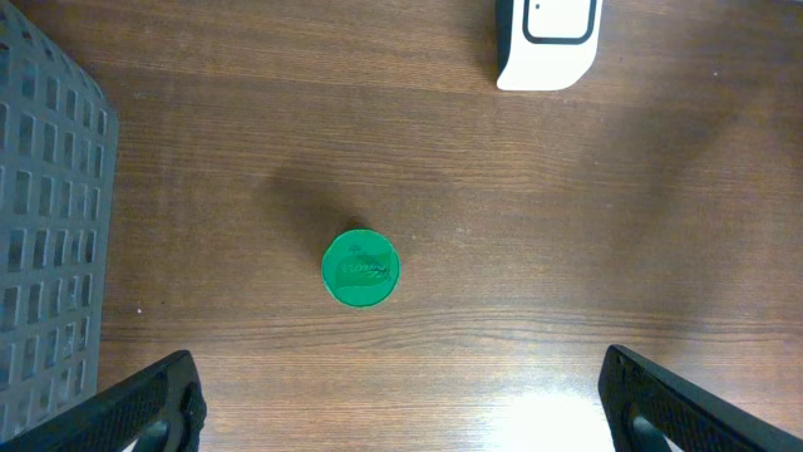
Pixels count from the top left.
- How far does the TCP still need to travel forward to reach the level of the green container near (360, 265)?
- 220 millimetres.
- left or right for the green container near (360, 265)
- Left.
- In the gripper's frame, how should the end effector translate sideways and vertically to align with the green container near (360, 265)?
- 35 millimetres to the left, 106 millimetres down.
